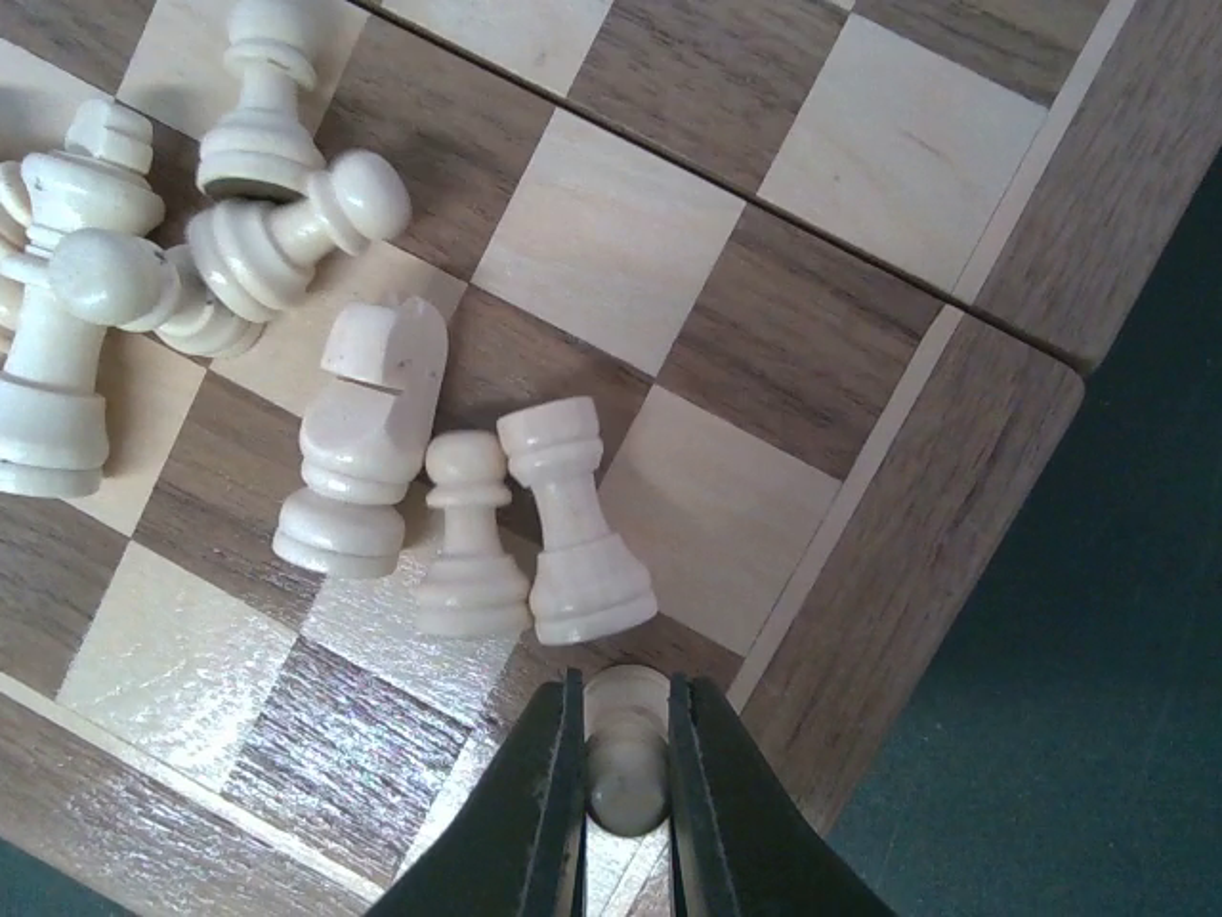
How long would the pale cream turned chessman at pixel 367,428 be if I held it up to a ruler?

3.6 cm.

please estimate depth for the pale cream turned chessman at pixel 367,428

9.8 cm.

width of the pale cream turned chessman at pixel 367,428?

1.6 cm.

